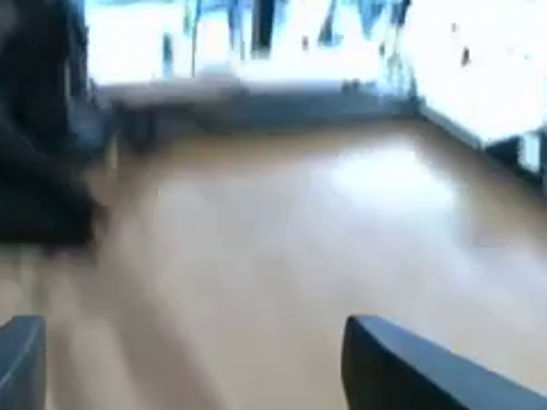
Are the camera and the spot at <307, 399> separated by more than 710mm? no
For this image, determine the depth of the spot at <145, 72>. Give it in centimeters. The depth is 77.0cm.
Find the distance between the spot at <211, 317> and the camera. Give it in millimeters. Close to 466mm.
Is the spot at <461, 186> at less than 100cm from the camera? yes
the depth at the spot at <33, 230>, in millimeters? I'd say 235mm.
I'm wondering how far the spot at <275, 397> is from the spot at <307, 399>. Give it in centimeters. Somewhere around 1.7cm.
